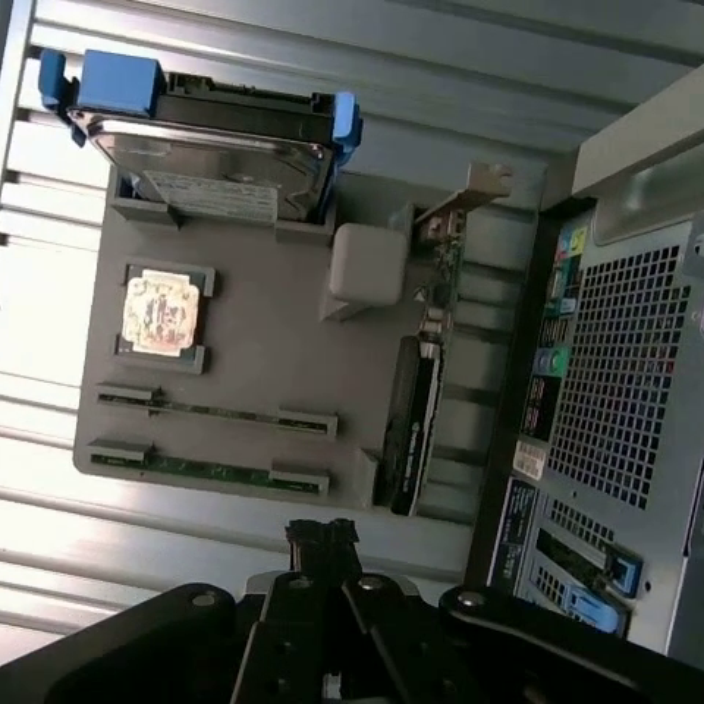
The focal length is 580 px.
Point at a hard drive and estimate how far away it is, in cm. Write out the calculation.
Position in the image: (204, 147)
Edge pixels: (63, 119), (339, 167)
Size in pixels = sqrt((339 - 63)**2 + (167 - 119)**2) = 280 px
True size ~ 10.9 cm
Distance from the camera = focal length * true size / size in pixels = 580 * 10.9 / 280 = 22.6 cm
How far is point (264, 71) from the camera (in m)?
0.364
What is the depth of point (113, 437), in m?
0.358
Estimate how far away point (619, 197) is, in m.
0.291
